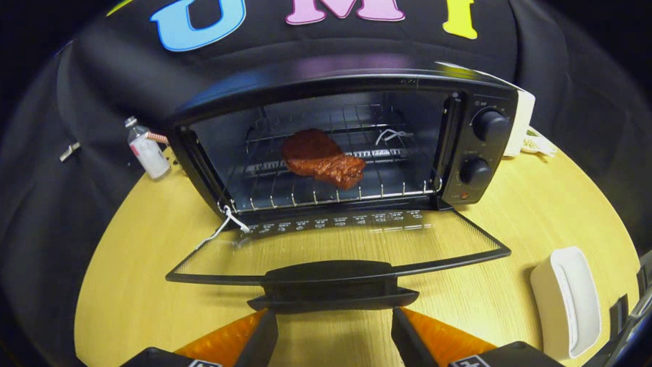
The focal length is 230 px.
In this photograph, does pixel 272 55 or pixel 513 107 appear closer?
pixel 513 107

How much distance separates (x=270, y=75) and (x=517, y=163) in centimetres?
43.5

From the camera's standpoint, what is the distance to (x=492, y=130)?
0.17m

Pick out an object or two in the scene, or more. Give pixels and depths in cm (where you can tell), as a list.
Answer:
- white dish (568, 302)
- wire rack (396, 184)
- table (152, 252): 28.7 cm
- small bottle (147, 148): 41.3 cm
- black toaster oven (482, 102): 16.7 cm
- white box (523, 123)

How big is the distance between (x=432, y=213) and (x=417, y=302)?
13.1 centimetres

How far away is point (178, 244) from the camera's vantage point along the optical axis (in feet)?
0.96

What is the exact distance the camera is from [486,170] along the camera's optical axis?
0.684 feet

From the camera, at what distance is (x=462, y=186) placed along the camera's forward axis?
0.787 feet

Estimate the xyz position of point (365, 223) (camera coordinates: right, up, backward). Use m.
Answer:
(0.047, -0.055, -0.274)

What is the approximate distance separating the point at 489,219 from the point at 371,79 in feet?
0.80

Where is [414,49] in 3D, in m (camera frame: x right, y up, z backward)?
(0.272, 0.512, -0.601)

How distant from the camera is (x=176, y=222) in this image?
33.1cm

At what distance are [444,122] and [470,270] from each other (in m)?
0.18

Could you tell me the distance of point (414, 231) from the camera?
0.836 feet

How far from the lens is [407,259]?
0.742ft

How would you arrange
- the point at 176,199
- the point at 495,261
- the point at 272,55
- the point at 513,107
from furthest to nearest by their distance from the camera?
the point at 272,55 > the point at 176,199 > the point at 495,261 > the point at 513,107

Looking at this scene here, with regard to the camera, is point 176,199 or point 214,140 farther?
point 176,199

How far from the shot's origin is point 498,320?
14.7cm
